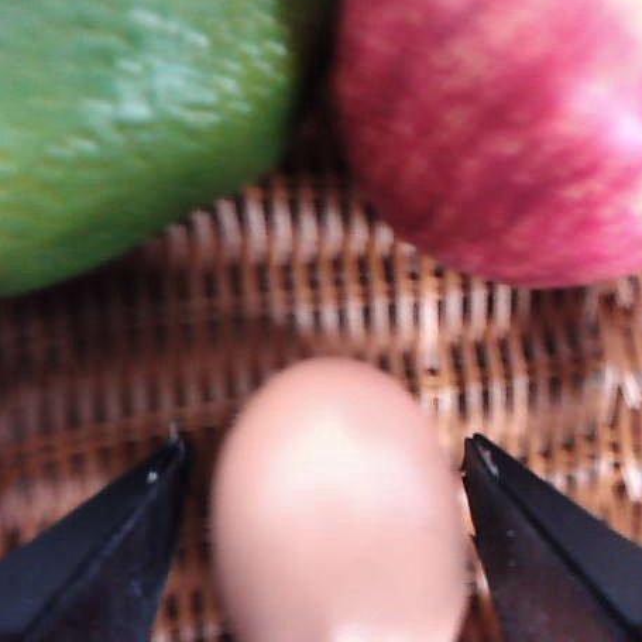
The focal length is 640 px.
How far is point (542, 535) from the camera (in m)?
0.089
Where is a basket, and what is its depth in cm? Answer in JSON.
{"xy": [330, 305], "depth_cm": 13.5}
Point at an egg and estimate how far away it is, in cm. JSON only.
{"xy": [339, 508], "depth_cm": 9.9}
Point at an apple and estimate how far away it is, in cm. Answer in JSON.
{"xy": [555, 112], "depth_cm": 7.0}
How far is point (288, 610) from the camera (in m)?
0.099
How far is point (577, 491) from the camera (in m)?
0.143
